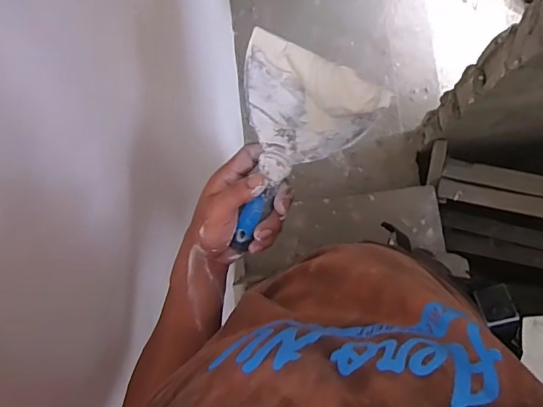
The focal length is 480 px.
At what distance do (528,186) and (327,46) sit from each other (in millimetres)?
1143

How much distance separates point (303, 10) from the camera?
93.65 inches

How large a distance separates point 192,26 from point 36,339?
164.6 centimetres

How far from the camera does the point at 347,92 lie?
0.452 meters

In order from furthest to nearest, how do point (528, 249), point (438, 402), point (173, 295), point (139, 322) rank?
point (528, 249)
point (139, 322)
point (173, 295)
point (438, 402)

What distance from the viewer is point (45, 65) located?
1.801 ft

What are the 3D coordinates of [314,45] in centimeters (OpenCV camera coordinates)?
(20.9, -77.5, 237.6)

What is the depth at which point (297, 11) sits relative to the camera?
2379 millimetres

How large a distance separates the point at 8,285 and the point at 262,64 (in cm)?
33.7

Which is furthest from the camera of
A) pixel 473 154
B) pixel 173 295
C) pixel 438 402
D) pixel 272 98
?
pixel 473 154

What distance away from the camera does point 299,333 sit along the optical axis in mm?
356

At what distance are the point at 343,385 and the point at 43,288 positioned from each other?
1.251 feet

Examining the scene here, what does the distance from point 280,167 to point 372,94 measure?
0.113m

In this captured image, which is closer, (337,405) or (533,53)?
(337,405)

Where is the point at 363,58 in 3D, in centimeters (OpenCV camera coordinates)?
(43.2, -68.0, 227.6)

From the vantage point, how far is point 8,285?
0.490m

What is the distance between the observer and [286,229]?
5.738 ft

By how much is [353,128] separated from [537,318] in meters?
1.009

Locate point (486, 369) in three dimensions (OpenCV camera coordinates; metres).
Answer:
(0.128, 0.099, 0.289)

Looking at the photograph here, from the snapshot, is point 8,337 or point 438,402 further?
point 8,337

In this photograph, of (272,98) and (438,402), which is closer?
(438,402)

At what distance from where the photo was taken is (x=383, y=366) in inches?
11.90

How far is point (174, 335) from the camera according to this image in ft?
1.699
